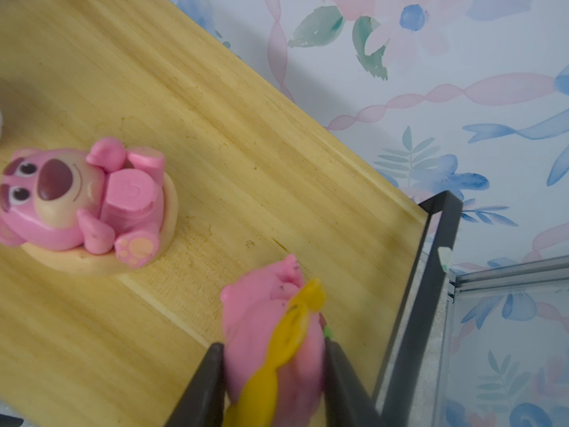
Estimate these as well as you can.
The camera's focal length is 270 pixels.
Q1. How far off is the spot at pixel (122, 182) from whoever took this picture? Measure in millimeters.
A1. 101 mm

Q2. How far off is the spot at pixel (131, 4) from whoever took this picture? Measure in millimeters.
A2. 168 mm

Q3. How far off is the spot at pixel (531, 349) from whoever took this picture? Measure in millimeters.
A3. 510 mm

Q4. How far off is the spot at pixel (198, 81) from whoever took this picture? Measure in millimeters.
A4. 167 mm

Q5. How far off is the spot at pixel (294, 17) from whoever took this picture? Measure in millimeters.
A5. 374 mm

